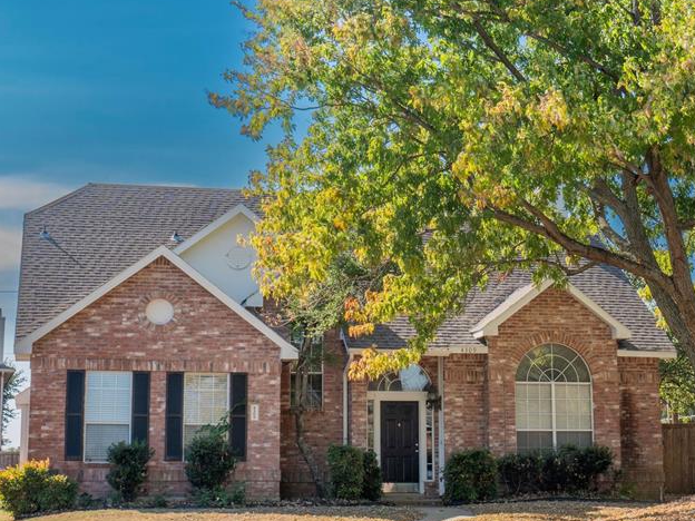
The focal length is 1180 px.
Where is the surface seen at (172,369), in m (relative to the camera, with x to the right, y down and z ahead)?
(-3.86, 2.39, 26.23)

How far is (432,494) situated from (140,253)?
9570mm

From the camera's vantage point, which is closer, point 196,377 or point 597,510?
point 597,510

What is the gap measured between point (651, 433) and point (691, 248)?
25.8 ft

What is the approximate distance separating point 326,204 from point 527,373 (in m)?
10.3

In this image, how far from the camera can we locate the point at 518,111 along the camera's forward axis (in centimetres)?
1585

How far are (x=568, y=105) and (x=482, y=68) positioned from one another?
3223 millimetres

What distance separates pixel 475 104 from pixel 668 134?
2.76 meters

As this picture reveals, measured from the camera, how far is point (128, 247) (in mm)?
30473

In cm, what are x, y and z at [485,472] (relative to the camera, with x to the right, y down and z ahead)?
(303, 467, 2605)

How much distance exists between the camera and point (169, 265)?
26.5 meters

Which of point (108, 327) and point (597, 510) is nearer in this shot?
point (597, 510)

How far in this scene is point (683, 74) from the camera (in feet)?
51.2

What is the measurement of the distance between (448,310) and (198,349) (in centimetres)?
830

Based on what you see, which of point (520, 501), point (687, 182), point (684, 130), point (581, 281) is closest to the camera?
point (684, 130)

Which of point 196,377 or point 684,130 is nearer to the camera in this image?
point 684,130

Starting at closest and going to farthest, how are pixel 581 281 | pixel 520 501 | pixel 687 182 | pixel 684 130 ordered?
pixel 684 130, pixel 687 182, pixel 520 501, pixel 581 281

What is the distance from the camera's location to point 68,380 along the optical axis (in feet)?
84.6

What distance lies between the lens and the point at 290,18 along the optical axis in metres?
19.2

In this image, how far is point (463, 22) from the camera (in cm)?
1826

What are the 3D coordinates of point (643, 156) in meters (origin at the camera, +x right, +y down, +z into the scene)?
(4.41, -1.55, 17.47)

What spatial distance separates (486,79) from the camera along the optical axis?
61.1ft

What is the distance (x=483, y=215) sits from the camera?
18.7m
